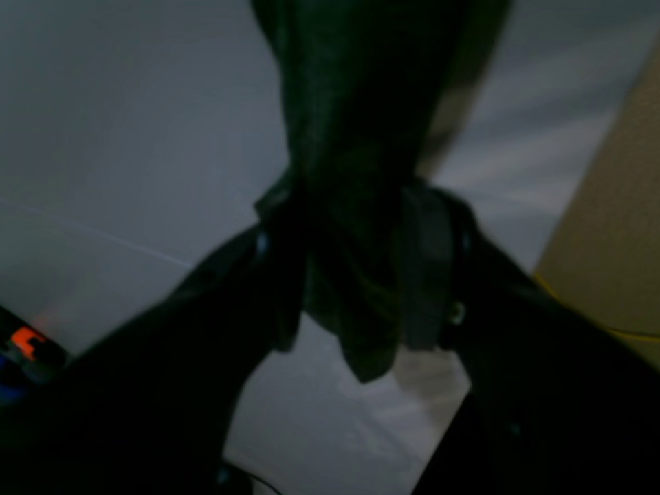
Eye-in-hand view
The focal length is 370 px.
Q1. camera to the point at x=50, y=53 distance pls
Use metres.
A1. Estimated at 0.135 m.

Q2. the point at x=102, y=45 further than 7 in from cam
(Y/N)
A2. N

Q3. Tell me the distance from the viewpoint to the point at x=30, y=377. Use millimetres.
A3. It's 406 mm away.

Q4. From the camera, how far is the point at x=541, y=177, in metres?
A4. Depth: 0.090 m.

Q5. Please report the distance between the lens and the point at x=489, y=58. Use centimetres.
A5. The camera is 8.0 cm from the point at x=489, y=58.

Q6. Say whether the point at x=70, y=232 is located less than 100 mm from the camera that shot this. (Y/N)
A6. N

